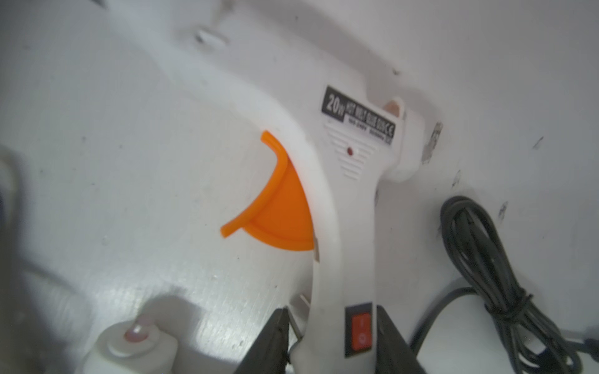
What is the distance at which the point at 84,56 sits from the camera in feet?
0.283

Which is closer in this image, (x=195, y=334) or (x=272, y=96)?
(x=272, y=96)

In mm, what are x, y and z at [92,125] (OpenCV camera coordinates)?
(-91, -26, 88)

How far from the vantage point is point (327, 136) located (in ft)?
0.243

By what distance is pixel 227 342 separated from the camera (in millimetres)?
102

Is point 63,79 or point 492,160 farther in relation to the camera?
point 492,160

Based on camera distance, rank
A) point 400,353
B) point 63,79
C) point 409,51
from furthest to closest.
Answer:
point 409,51, point 63,79, point 400,353

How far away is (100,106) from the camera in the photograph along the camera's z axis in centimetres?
8.8

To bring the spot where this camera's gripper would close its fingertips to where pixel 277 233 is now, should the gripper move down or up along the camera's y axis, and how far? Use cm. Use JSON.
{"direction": "up", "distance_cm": 3.4}

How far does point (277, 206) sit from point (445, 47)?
118 millimetres

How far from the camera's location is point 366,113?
0.267ft

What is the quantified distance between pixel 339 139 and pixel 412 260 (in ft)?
0.255

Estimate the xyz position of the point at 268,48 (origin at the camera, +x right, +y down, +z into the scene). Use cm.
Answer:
(-1.3, -4.6, 7.1)

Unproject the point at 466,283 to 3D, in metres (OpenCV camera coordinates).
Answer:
(0.091, 0.049, 0.119)

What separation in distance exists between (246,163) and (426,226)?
98 millimetres

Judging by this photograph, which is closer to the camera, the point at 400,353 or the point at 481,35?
the point at 400,353

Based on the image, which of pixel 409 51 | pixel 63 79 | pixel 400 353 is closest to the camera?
pixel 400 353

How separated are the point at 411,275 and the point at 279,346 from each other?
76 millimetres

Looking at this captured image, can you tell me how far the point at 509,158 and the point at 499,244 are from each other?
4.7 cm

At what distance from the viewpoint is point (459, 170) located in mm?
116

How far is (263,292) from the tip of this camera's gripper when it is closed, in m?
0.029

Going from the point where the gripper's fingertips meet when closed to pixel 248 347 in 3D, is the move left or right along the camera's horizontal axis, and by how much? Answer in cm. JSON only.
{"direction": "left", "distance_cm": 3.5}

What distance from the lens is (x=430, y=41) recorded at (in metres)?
0.110

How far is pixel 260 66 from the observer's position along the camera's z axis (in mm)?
69

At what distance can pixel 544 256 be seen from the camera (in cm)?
12.5

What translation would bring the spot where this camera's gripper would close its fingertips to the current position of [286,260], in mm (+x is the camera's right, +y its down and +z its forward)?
(-16, -19, 10)

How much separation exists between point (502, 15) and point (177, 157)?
0.604ft
